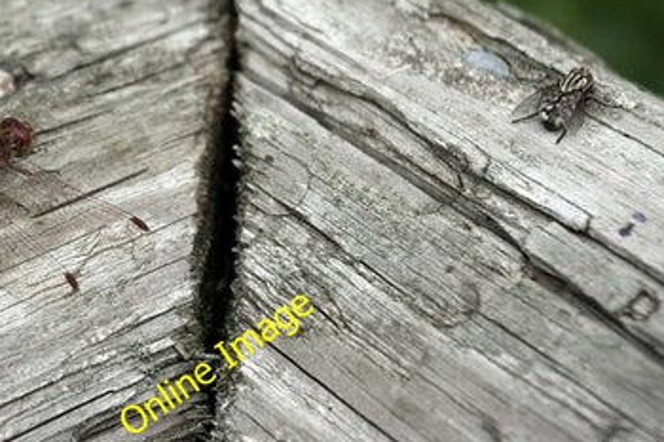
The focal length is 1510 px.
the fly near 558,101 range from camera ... 19 cm
